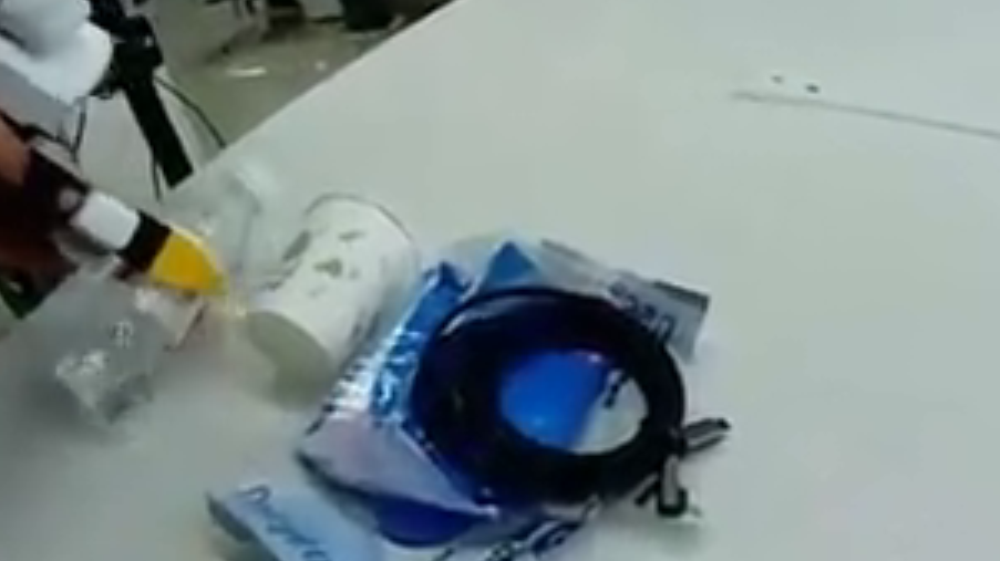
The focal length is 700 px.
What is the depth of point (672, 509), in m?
0.237
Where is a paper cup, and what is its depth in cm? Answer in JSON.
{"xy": [353, 260], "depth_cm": 33.6}
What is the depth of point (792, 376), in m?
0.293
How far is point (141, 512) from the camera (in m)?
0.305
